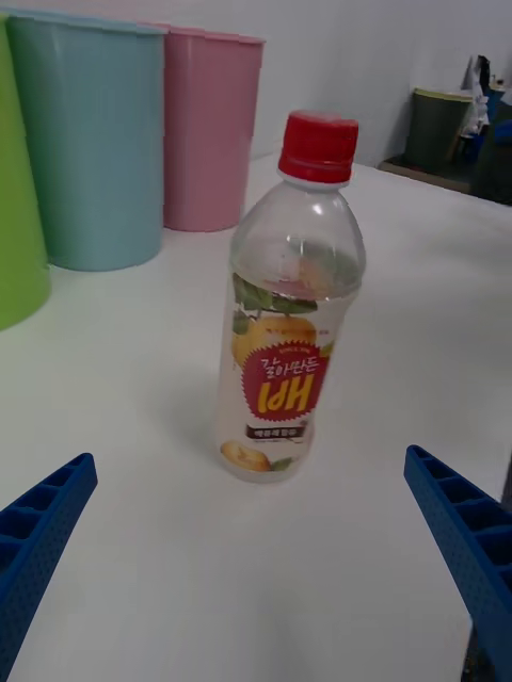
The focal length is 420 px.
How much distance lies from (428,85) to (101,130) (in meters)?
1.68

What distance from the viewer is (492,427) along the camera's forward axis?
328 mm

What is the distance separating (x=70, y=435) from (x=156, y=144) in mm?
306

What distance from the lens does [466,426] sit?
326 mm

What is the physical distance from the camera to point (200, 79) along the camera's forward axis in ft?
1.50

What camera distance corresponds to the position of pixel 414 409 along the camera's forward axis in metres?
0.34

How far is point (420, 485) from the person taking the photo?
0.14 m

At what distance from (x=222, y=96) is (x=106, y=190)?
0.18m

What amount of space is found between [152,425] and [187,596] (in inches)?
4.62

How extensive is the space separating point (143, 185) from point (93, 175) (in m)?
0.05

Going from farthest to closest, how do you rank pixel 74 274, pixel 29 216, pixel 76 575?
1. pixel 74 274
2. pixel 29 216
3. pixel 76 575

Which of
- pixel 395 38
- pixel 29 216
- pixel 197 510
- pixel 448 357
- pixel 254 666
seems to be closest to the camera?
pixel 254 666

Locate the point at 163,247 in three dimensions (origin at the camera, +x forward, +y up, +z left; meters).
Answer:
(0.525, 0.119, 0.113)

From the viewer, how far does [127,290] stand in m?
0.44

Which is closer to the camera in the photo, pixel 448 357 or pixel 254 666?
pixel 254 666

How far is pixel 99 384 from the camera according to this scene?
0.33 meters

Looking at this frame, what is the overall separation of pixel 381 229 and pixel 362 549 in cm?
53.2

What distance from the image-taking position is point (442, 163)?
159.9 centimetres

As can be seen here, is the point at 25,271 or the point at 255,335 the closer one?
the point at 255,335

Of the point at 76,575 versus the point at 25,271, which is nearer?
the point at 76,575

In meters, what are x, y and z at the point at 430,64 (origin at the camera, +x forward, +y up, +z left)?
(1.529, 1.026, -0.648)

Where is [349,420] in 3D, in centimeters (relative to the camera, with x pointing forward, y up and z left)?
(32.0, -5.9, -7.2)

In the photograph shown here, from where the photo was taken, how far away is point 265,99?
85.0 centimetres
